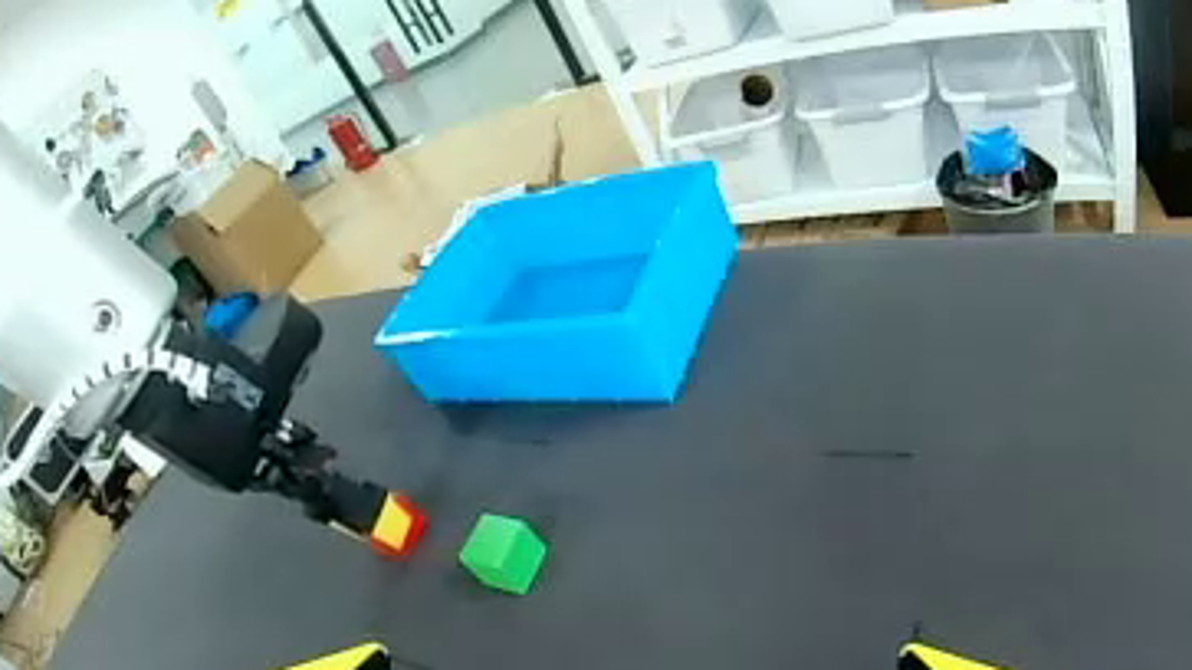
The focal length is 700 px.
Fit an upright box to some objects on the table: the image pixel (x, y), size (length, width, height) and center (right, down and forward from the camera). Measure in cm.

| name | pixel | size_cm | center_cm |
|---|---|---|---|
| green cube | [500, 553] | [4.0, 3.1, 2.7] | [-4.9, 12.0, 35.8] |

